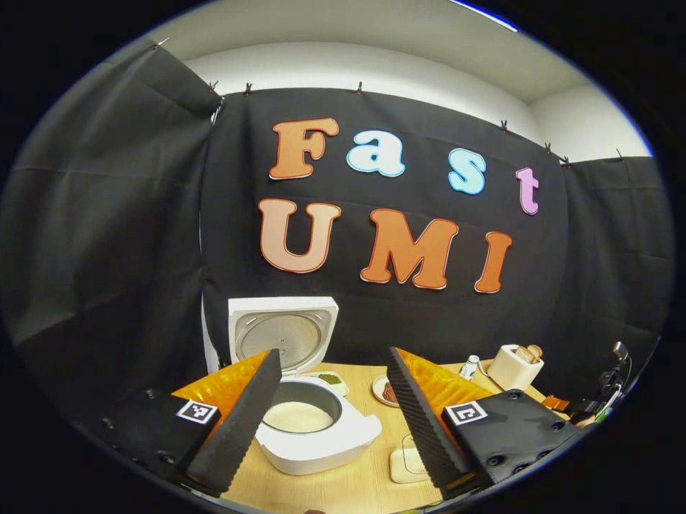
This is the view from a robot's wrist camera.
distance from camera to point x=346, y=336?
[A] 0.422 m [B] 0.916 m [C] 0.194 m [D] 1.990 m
[B] 0.916 m
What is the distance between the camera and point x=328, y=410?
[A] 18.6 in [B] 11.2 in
[A] 18.6 in
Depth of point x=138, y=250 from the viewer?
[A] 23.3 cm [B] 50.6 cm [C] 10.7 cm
[B] 50.6 cm
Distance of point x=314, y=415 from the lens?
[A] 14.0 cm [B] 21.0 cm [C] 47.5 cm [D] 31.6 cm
[C] 47.5 cm
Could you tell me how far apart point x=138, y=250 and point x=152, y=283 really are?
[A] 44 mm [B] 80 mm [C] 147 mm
[C] 147 mm
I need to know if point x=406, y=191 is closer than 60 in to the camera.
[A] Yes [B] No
[A] Yes
